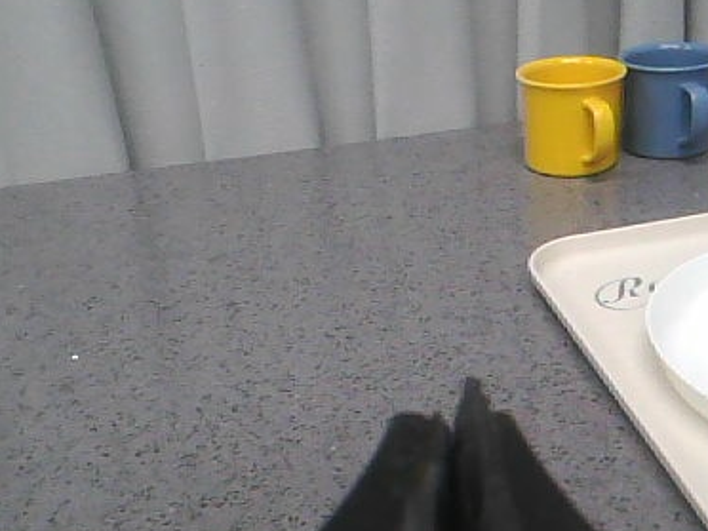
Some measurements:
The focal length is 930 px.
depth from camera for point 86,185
73.8 centimetres.
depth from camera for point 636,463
36.3 centimetres.
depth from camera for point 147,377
46.8 centimetres.
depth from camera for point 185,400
44.4 centimetres.
